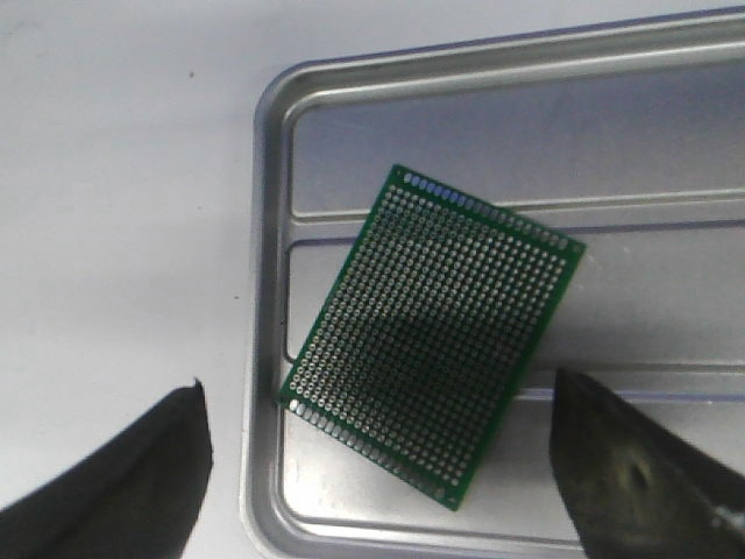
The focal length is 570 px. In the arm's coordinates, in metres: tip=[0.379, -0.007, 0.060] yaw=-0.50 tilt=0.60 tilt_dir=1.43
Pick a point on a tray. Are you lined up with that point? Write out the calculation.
Tray: at (603, 133)
Going straight down, the gripper lands at: (421, 411)
Offset right in the picture ≈ 0.055 m
Offset up in the picture ≈ 0.075 m
Picture right, in the arm's axes = (cos(yaw), sin(yaw)) = (cos(-0.50), sin(-0.50)) = (0.878, -0.479)
Picture up, in the arm's axes = (-sin(yaw), cos(yaw)) = (0.479, 0.878)
Move = offset right × picture right + offset up × picture up = 0.055 × (0.878, -0.479) + 0.075 × (0.479, 0.878) = (0.084, 0.040) m
Goal = tip + move = (0.379, -0.007) + (0.084, 0.040) = (0.463, 0.033) m
Length of the move = √(0.084² + 0.040²) = 0.093 m
Lined up (within 0.02 m)? 0.093 ≥ 0.02, so no
